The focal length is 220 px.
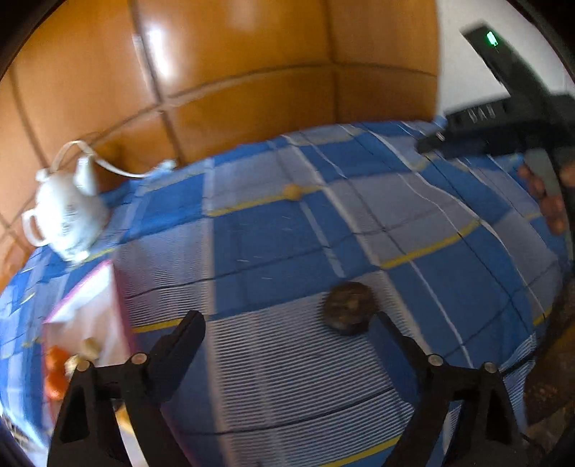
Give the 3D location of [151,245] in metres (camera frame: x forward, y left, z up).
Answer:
(0.273, 0.191, 0.007)

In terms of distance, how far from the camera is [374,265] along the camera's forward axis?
21.3cm

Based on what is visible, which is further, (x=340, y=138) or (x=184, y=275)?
(x=340, y=138)

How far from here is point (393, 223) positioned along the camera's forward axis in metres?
0.25

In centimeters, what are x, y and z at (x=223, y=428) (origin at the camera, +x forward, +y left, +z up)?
(12.6, 4.9, -13.9)

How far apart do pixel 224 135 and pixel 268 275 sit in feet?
1.22

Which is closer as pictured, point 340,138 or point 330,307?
point 330,307

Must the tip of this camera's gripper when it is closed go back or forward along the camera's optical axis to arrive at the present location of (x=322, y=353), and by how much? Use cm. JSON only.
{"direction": "forward", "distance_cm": 3.3}

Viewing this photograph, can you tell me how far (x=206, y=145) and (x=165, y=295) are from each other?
366 mm

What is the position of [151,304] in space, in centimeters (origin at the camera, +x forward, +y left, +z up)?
(21.0, 15.0, -6.0)

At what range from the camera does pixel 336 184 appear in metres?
0.31

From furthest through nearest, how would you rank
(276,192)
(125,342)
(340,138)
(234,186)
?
(340,138)
(234,186)
(276,192)
(125,342)

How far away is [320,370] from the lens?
0.15m

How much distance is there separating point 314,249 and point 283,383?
141 millimetres

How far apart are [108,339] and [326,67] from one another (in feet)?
2.05

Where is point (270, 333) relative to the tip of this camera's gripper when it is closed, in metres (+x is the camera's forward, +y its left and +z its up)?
(0.051, 0.013, -0.037)

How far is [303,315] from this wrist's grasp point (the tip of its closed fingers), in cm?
6.5

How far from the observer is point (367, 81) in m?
0.40

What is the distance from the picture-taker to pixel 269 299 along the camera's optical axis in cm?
20.5

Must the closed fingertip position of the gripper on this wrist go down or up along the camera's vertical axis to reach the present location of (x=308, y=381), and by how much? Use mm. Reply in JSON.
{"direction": "down", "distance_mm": 66}

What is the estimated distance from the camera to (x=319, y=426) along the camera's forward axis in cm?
12.3

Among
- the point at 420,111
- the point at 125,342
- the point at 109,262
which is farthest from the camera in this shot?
the point at 420,111

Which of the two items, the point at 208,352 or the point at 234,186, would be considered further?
the point at 234,186

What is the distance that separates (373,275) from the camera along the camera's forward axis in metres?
0.20

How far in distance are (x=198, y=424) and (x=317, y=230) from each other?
0.773 feet

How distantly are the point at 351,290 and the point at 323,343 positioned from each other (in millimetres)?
50

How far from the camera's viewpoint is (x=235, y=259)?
24.3cm
